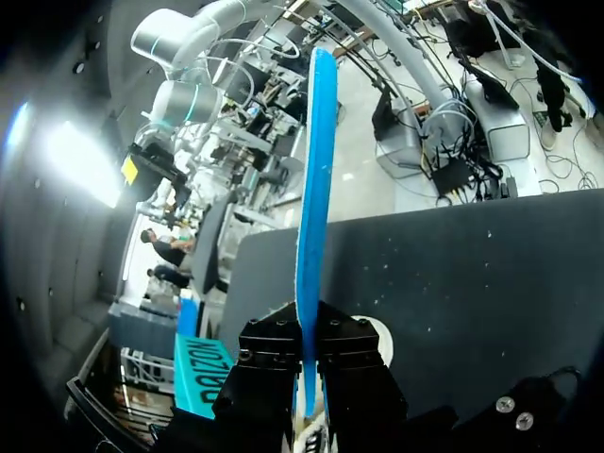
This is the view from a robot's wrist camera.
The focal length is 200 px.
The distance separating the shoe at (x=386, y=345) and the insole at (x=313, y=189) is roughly 18.4 cm.
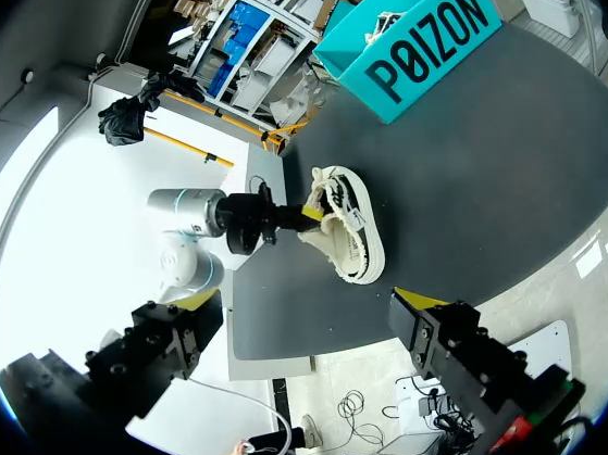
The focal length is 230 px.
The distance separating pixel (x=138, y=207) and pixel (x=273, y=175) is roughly 138.9 cm.
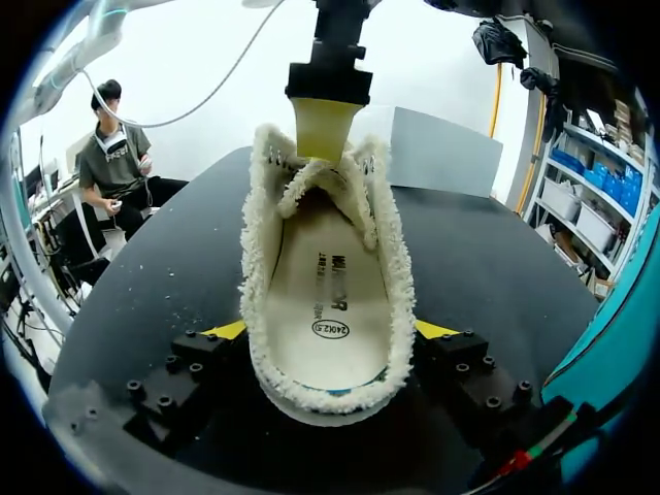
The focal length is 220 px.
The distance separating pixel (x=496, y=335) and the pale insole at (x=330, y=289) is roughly 13.2 cm.
